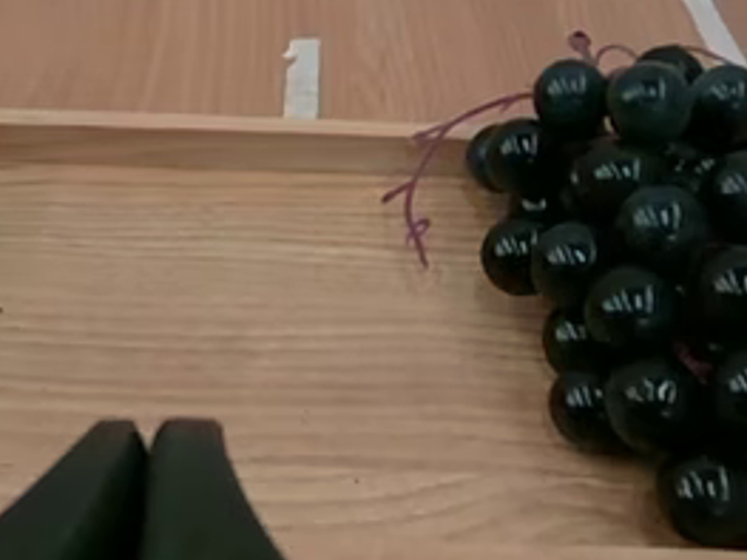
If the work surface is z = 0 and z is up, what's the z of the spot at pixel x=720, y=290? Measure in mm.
~56 mm

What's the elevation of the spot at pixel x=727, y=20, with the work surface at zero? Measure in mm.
~0 mm

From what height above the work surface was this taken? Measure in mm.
~218 mm

